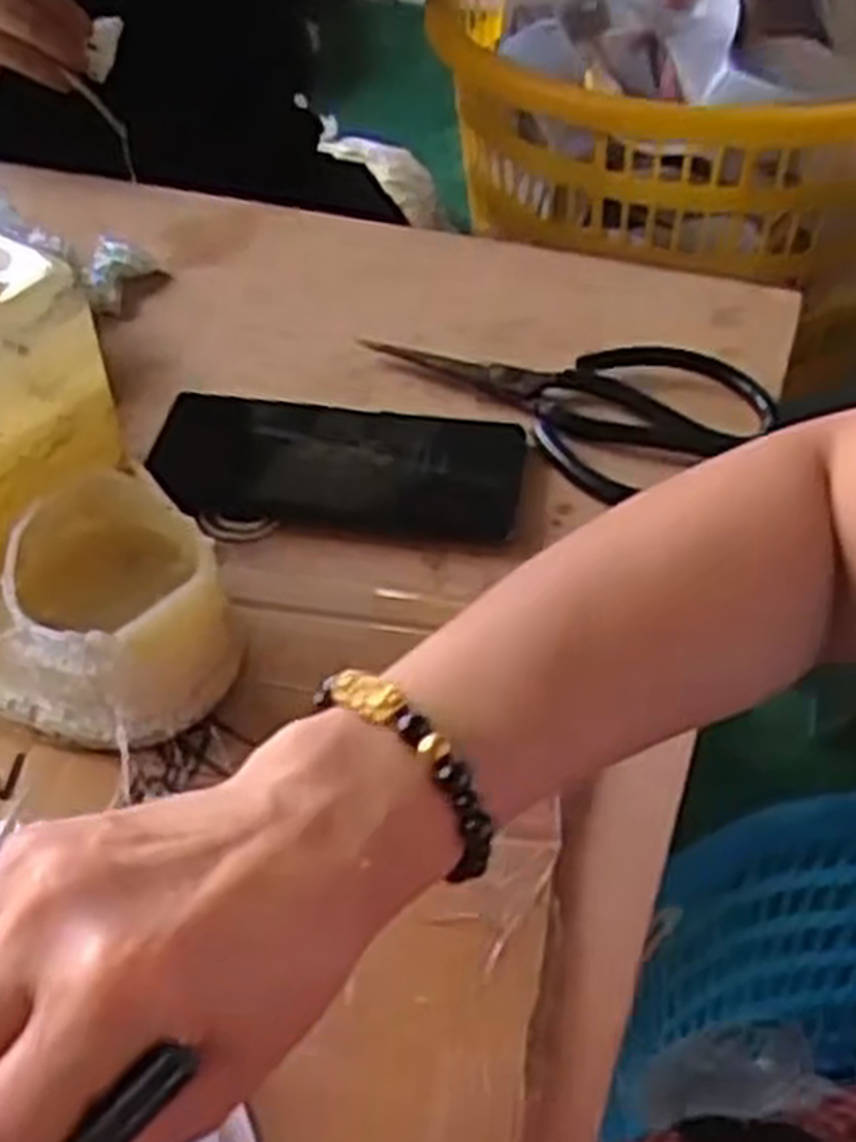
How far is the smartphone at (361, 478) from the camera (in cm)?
52.2
